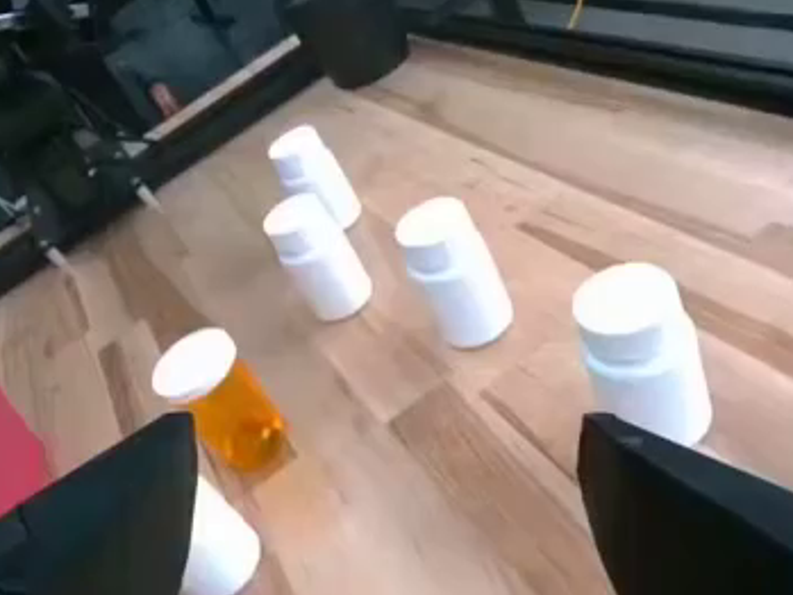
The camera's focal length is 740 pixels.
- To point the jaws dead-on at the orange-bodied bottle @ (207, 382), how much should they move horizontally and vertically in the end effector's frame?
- left by 2.7 inches, down by 3.8 inches
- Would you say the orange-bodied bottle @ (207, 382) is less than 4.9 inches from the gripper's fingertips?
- no
